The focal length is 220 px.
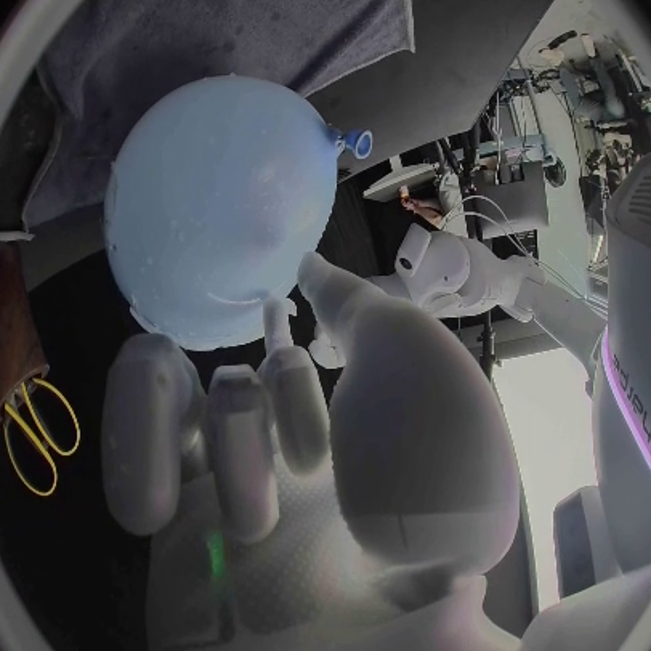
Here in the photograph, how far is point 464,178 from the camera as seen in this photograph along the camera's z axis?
0.592 meters

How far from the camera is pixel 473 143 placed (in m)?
0.500

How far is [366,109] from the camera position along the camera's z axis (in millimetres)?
273

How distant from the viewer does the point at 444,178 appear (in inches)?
45.43

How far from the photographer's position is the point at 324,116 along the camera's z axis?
256mm

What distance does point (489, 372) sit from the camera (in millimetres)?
571

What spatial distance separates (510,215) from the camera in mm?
956

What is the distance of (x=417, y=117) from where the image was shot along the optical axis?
1.101 ft

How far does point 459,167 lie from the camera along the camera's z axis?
579 mm
